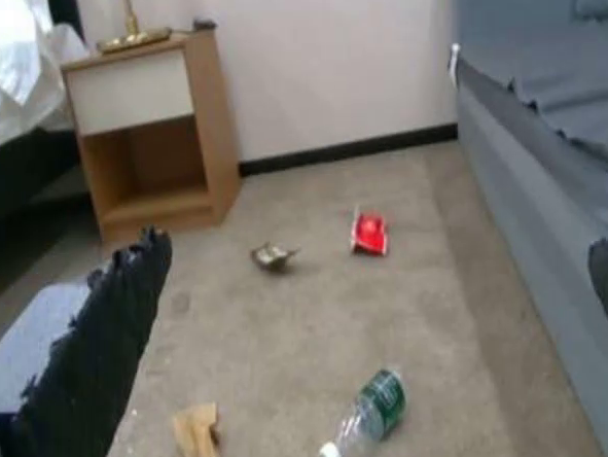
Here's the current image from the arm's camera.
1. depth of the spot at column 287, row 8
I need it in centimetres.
181.6 cm, roughly.
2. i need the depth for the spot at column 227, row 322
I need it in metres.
Its depth is about 1.150 m.
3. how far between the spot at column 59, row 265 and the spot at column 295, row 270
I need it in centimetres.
Estimated: 81.9 cm.
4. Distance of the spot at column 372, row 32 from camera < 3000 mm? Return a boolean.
true
